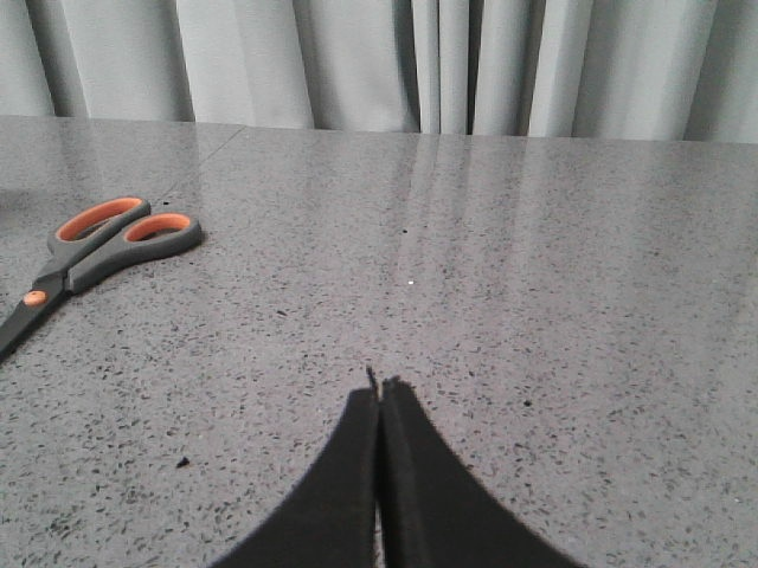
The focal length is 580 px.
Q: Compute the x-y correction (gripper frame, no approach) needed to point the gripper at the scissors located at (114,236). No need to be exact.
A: left 16 cm, down 3 cm
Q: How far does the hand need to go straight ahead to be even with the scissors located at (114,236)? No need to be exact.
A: around 24 cm
